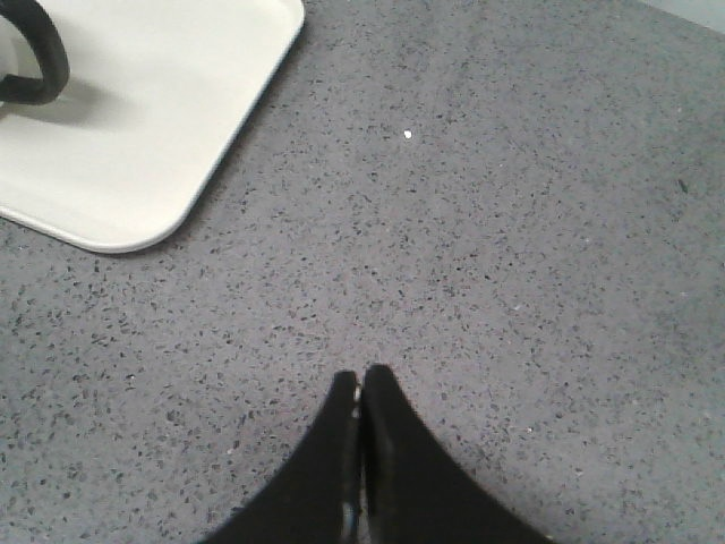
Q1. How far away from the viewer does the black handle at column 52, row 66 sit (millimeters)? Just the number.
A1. 255

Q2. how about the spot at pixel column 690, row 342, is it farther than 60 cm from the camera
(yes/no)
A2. no

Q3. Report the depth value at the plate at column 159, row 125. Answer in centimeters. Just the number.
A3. 30.1

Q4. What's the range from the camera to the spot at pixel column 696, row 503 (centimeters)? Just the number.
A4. 25.3

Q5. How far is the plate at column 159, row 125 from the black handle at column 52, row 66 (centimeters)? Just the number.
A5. 5.8

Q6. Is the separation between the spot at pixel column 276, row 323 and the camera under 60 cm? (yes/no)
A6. yes

